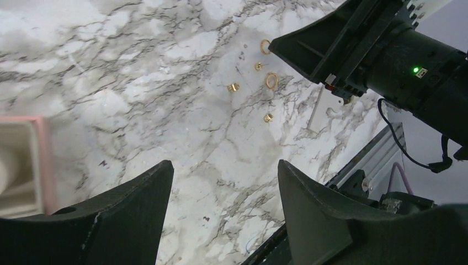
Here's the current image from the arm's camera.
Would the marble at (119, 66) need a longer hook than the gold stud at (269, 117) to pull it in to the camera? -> no
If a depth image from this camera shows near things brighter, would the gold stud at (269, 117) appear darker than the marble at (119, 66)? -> yes
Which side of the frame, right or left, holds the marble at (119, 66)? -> left
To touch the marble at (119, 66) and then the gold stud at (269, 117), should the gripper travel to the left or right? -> right
